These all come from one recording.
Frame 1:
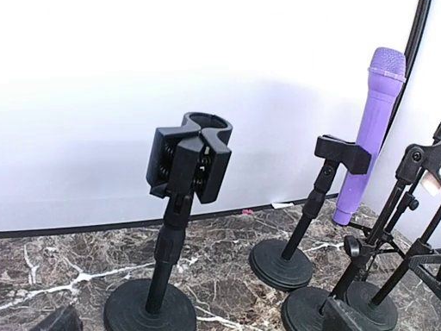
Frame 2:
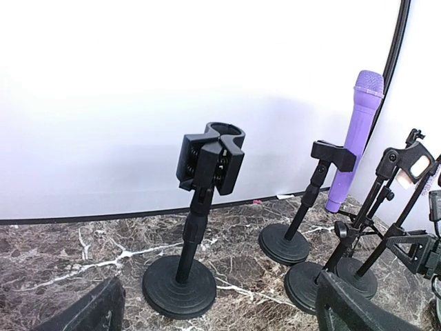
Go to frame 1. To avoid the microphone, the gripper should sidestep left.
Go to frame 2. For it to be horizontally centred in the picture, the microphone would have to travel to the left.
